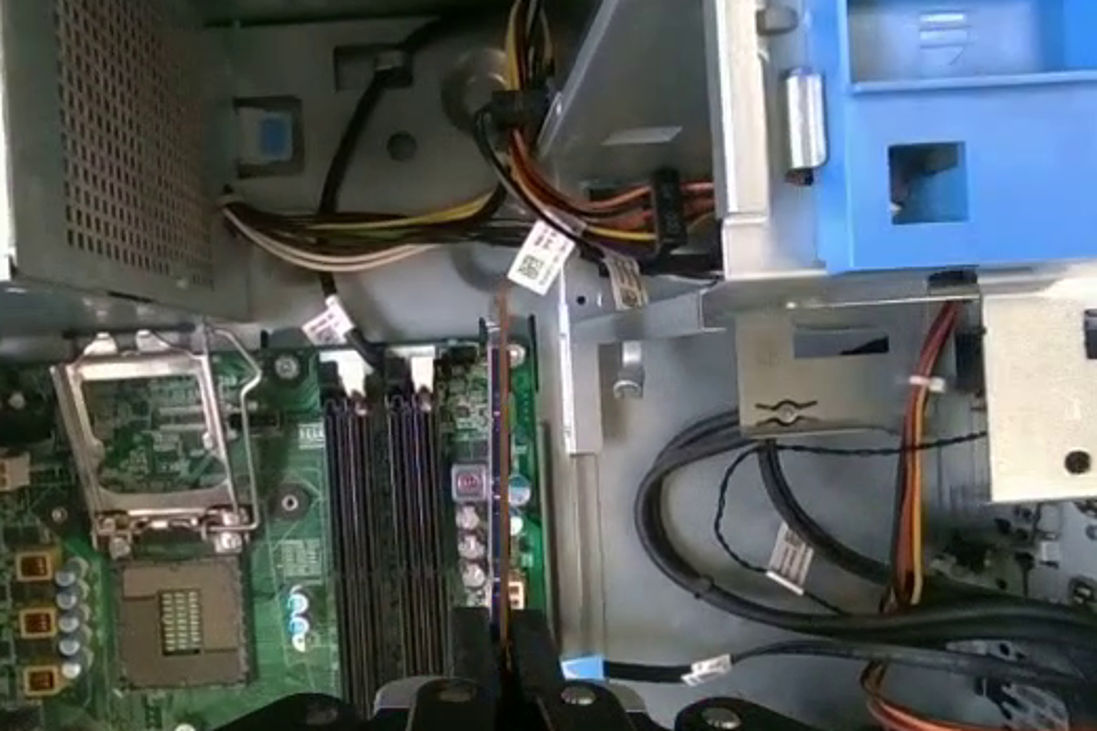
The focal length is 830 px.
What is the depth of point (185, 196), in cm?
21.2
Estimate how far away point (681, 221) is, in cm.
23.9
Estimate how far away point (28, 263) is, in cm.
12.7
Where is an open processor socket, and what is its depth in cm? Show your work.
Pixel: (179, 622)
Endpoints: (179, 561), (184, 684)
Span in the image = √((184 - 179)² + (684 - 561)²) = 123 px
Physical span ≈ 4.0 cm
Depth = focal length · physical span / span in the image = 830 · 4.0 / 123 = 27.0 cm
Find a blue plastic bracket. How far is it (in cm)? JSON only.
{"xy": [967, 53], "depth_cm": 11.6}
